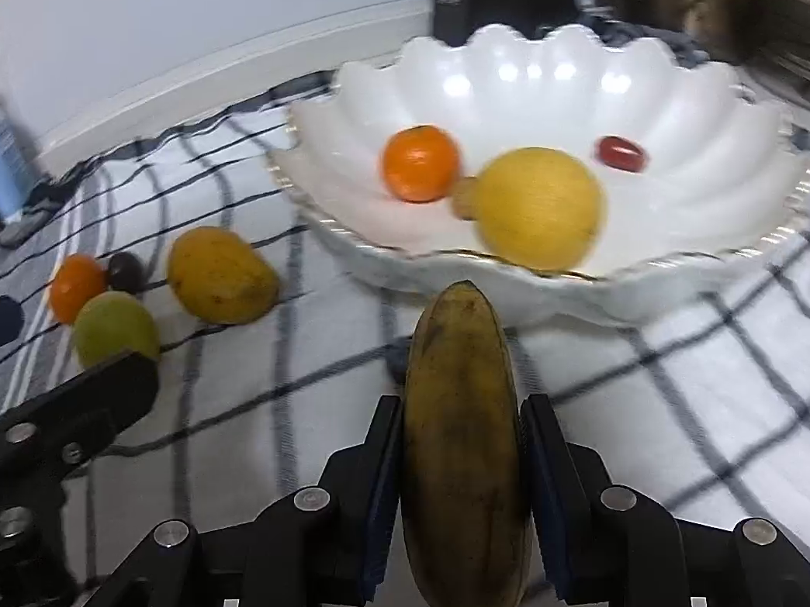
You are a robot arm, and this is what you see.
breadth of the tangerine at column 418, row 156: 4.4cm
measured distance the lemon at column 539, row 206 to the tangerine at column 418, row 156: 9.1cm
